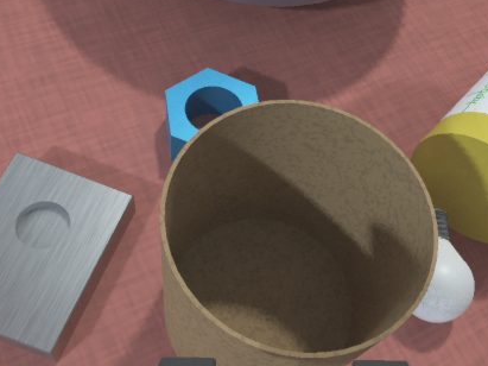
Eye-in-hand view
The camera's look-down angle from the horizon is 60°.
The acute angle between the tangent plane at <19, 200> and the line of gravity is 90°.
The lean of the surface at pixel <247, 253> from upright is 90°.
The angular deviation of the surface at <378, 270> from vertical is 0°.
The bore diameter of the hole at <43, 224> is 0.8 inches.
